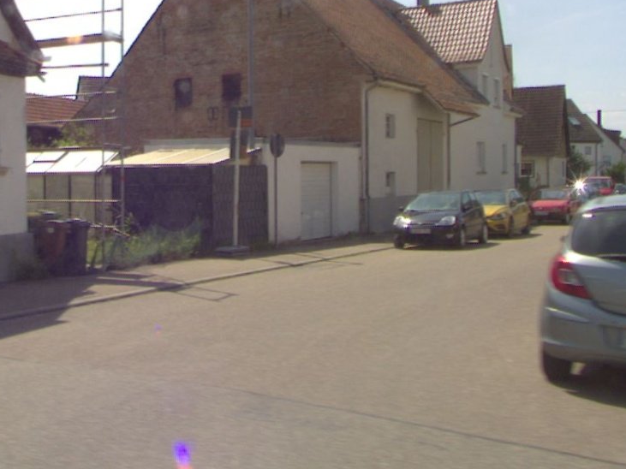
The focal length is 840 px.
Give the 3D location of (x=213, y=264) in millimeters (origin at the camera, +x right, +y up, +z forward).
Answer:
(-1986, -579, 16900)

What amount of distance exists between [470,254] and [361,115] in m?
7.91

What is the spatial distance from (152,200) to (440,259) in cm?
643

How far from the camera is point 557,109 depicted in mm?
71943

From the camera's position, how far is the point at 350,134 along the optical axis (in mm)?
27090

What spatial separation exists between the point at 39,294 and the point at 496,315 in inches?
239

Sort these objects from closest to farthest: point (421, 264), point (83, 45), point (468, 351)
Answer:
point (468, 351) < point (83, 45) < point (421, 264)

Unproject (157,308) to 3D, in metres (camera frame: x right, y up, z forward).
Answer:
(-2.02, -0.95, 10.94)

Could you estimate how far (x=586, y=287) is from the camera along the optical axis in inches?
275

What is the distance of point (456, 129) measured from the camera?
1430 inches

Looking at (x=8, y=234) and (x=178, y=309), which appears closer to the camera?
(x=178, y=309)

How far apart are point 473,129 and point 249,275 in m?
25.2

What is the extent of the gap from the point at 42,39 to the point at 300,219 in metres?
9.73

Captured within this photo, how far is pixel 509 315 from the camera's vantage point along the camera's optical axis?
1095cm

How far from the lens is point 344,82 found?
2703 cm

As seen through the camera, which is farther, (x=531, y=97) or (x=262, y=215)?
(x=531, y=97)

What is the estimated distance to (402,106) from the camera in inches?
1182

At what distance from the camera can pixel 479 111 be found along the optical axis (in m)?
39.9

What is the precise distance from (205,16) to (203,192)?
1202 cm

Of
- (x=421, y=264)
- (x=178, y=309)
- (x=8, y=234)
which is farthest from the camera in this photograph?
(x=421, y=264)

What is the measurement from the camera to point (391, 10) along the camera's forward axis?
40455mm

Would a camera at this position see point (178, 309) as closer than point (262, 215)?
Yes

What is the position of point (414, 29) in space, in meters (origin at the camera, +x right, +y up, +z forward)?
(4.70, 9.47, 42.04)
